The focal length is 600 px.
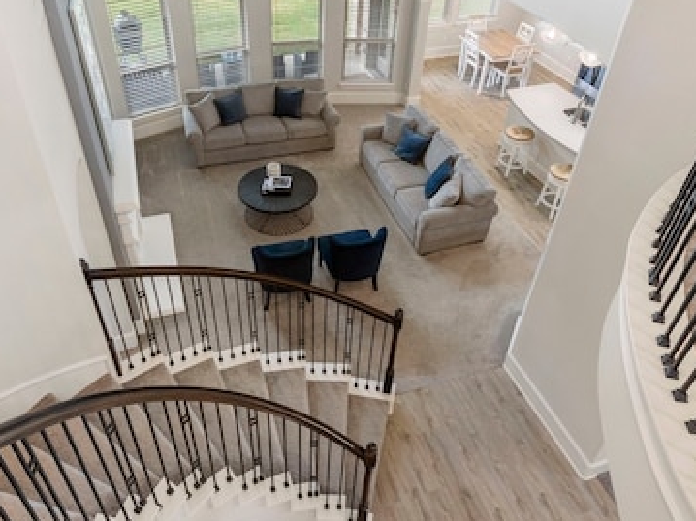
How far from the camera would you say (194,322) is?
590 cm

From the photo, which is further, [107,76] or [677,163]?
[107,76]

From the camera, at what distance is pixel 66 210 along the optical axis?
3535 mm

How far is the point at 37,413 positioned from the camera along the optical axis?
209 centimetres

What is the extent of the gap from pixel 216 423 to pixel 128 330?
4.29 ft

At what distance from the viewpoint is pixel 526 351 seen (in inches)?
215

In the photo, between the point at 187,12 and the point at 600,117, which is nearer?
the point at 600,117

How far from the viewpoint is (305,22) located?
8846mm

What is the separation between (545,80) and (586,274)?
7.77 m

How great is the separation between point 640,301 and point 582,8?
489 cm

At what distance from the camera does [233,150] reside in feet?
26.8

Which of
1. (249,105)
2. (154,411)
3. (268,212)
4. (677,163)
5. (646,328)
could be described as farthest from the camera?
(249,105)

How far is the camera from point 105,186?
474 centimetres

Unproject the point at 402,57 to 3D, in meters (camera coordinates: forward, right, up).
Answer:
(9.42, 0.85, 3.27)

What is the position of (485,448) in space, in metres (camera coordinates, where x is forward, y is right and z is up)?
(5.19, 1.10, -1.51)

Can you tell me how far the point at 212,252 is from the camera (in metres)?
6.89

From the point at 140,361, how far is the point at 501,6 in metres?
9.90

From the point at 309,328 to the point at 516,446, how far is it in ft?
6.91

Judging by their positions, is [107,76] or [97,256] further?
[107,76]

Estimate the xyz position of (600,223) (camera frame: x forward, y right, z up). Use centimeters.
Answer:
(415, 167, 26)

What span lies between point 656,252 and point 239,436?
8.82ft

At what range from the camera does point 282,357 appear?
4921mm

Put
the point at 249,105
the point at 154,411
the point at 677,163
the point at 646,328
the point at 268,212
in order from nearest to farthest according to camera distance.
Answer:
the point at 646,328 < the point at 677,163 < the point at 154,411 < the point at 268,212 < the point at 249,105
